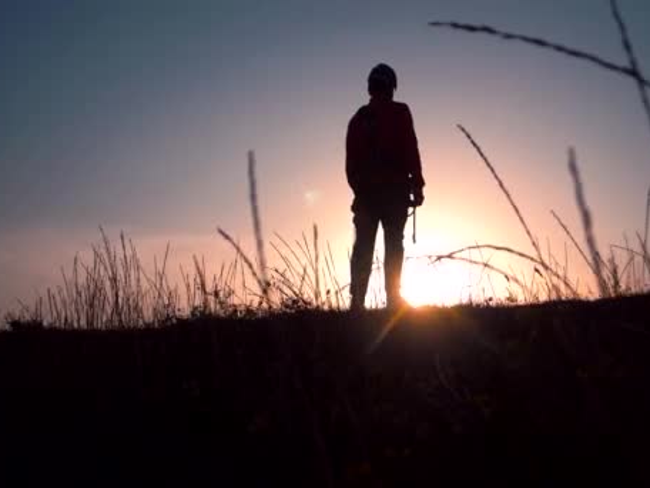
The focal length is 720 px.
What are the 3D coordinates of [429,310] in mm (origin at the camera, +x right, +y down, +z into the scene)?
(739, 468, 5104)

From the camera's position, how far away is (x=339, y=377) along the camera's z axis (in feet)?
11.4

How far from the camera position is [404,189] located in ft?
21.1

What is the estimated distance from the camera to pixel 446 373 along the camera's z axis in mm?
3348

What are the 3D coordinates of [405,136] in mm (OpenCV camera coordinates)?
(717, -958, 6432)

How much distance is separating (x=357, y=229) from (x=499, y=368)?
3.32 m

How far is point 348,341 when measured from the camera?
4.17 m

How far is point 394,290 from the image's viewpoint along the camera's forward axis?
6327mm

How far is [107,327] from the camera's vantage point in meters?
5.68

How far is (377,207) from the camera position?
642cm

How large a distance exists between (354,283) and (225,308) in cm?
121

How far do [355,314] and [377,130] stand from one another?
2.14 m

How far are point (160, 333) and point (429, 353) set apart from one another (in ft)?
6.81

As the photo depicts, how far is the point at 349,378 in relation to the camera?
11.4 feet

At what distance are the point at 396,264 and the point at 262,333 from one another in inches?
84.8

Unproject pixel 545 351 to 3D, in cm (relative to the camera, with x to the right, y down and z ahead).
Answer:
(105, 51, 347)

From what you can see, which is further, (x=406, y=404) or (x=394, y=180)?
(x=394, y=180)

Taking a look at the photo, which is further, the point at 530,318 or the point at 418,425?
the point at 530,318

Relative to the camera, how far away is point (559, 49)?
1174mm

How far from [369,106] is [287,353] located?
11.5 feet

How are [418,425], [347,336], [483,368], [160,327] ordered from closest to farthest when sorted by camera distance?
[418,425] → [483,368] → [347,336] → [160,327]

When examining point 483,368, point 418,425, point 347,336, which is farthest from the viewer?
point 347,336

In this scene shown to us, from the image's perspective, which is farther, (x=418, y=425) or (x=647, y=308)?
(x=647, y=308)
